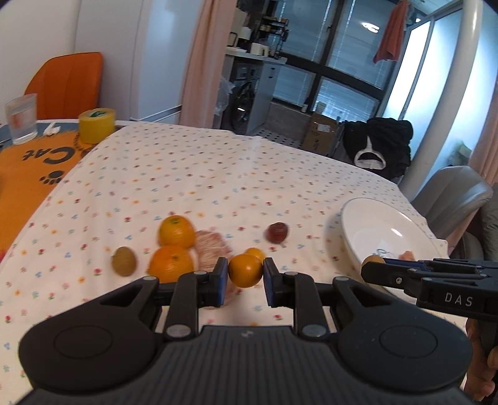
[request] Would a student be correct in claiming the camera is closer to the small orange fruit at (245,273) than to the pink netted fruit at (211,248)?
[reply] yes
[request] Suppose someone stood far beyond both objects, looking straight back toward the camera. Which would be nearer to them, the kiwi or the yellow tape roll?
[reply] the yellow tape roll
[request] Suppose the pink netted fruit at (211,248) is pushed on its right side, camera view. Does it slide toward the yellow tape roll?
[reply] yes
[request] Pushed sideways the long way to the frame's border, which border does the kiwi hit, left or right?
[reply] right
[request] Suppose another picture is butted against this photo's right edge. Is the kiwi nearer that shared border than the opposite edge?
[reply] no
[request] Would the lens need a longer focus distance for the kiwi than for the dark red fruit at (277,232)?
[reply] no
